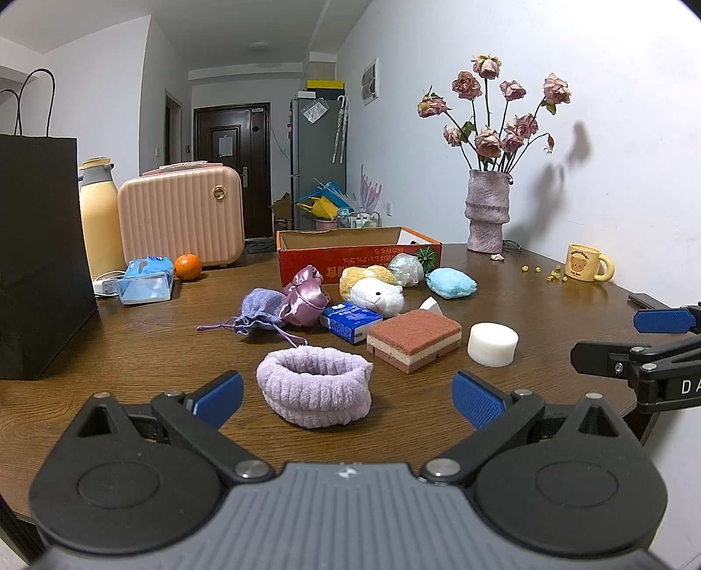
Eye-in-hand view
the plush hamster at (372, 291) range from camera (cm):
45.7
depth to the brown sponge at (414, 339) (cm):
34.9
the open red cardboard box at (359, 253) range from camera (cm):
60.9
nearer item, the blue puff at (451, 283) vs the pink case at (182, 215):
blue puff
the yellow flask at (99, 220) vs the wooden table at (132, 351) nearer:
wooden table
